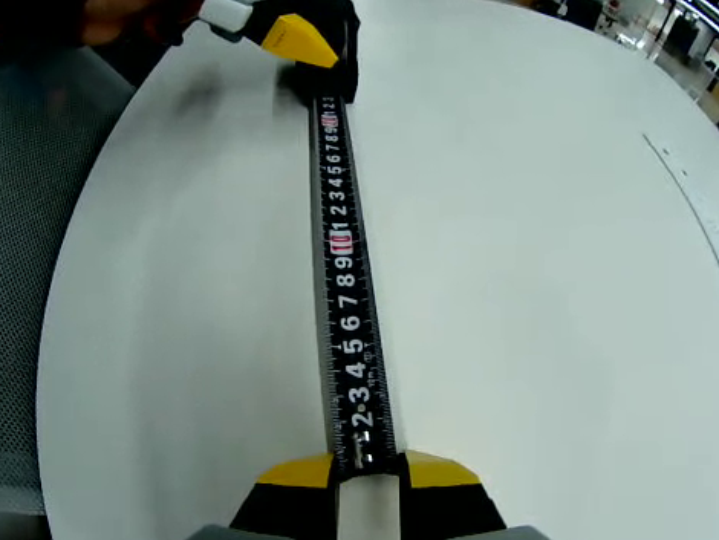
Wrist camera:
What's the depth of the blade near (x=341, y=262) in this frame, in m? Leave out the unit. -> 0.146
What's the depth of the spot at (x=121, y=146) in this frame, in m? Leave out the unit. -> 0.224
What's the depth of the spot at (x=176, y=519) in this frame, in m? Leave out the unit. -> 0.101
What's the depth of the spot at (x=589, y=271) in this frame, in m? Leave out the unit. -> 0.162
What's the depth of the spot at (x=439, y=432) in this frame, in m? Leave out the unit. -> 0.125
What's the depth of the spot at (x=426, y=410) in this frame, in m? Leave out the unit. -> 0.129
